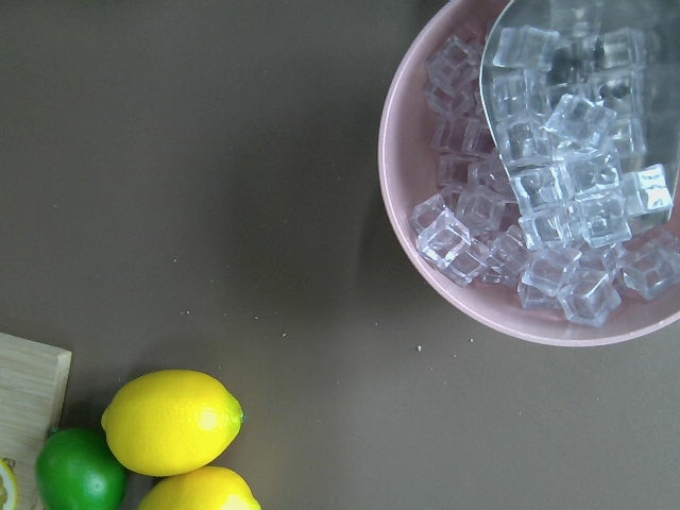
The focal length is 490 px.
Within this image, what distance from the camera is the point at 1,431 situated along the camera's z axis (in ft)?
1.190

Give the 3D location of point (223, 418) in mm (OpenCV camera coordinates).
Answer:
(-78, 109, 325)

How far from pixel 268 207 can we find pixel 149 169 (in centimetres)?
9.4

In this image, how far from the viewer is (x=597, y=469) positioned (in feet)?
1.155

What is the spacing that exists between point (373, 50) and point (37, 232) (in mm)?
286

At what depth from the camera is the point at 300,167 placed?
0.359 metres

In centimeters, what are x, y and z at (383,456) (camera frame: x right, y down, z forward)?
(3.1, 15.0, 36.2)

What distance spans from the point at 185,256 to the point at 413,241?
0.177m

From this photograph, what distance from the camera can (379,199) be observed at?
356 millimetres

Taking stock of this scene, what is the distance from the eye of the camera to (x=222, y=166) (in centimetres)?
36.2

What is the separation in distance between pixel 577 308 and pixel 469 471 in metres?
0.158

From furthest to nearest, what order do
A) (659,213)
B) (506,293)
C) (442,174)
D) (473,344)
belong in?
(473,344) → (442,174) → (506,293) → (659,213)

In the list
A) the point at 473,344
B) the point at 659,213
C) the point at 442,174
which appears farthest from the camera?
the point at 473,344

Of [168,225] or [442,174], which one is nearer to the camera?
[442,174]

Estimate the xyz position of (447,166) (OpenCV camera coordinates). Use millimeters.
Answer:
(71, -58, 326)

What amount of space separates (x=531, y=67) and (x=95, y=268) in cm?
32.7

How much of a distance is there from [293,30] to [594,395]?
34.0 cm

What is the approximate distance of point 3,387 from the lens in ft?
1.186

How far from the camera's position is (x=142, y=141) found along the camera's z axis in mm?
366

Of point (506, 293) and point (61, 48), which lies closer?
point (506, 293)

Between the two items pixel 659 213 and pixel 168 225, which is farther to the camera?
pixel 168 225

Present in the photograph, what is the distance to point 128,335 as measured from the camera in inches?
14.62

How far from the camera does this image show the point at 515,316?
28.4 centimetres
